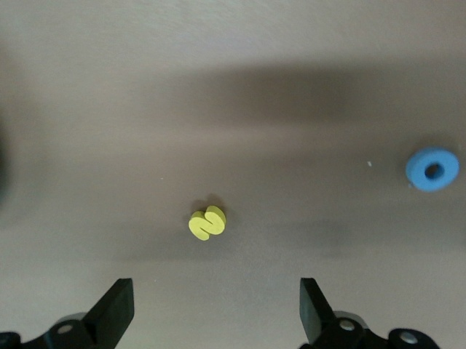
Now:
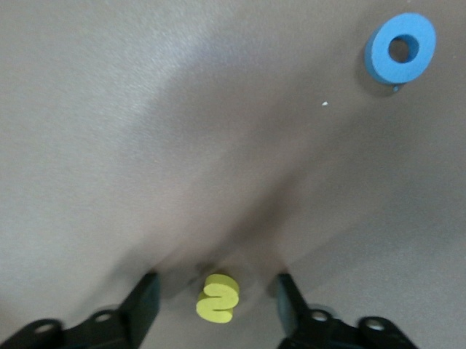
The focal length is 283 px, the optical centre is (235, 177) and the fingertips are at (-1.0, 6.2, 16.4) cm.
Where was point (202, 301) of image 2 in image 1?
[198, 218]
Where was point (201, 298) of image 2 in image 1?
[198, 216]
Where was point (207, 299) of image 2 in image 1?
[201, 219]
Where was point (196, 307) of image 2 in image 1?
[190, 219]
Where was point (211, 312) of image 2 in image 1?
[198, 228]
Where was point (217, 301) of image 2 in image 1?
[207, 224]
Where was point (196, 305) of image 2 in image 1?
[191, 218]
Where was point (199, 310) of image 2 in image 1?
[190, 222]
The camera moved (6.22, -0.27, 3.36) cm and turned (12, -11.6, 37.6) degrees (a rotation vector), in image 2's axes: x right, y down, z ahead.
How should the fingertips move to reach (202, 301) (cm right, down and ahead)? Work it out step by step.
Match in image 1: (198, 218)
Lens distortion: small
Corrected for the turn = (198, 218) rotated by (-12, 11.6, -37.6) degrees = (306, 274)
Disparity in x = 306 − 202 = 104 px
Pixels from centre = 306 − 235 = 71 px
Depth = (focal length × move right − pixels from centre × move ahead) ÷ disparity = (283 × 6.22 − 71 × 3.36) ÷ 104 = (1760.26 − 238.56) ÷ 104 = 1521.7 ÷ 104 = 14.6 cm
Right of the camera = (x − centre x) × depth ÷ focal length = (202 − 235) × 14.6 ÷ 283 = -1.7 cm
Down from the camera = (y − centre y) × depth ÷ focal length = (301 − 177) × 14.6 ÷ 283 = 6.4 cm
From the fingertips = (right, down, depth) − fingertips = (-1.7, 6.4, 14.6) − (-1.0, 6.2, 16.4) = (-0.7, 0.2, -1.8) cm
Between the fingers? yes
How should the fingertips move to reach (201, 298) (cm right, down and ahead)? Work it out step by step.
Match in image 1: (198, 216)
Lens distortion: small
Corrected for the turn = (198, 216) rotated by (-12, 11.6, -37.6) degrees = (304, 272)
Disparity in x = 304 − 201 = 103 px
Pixels from centre = 304 − 235 = 69 px
Depth = (focal length × move right − pixels from centre × move ahead) ÷ disparity = (283 × 6.22 − 69 × 3.36) ÷ 103 = (1760.26 − 231.84) ÷ 103 = 1528.42 ÷ 103 = 14.8 cm
Right of the camera = (x − centre x) × depth ÷ focal length = (201 − 235) × 14.8 ÷ 283 = -1.8 cm
Down from the camera = (y − centre y) × depth ÷ focal length = (298 − 177) × 14.8 ÷ 283 = 6.3 cm
From the fingertips = (right, down, depth) − fingertips = (-1.8, 6.3, 14.8) − (-1.0, 6.2, 16.4) = (-0.8, 0.1, -1.6) cm
Between the fingers? yes
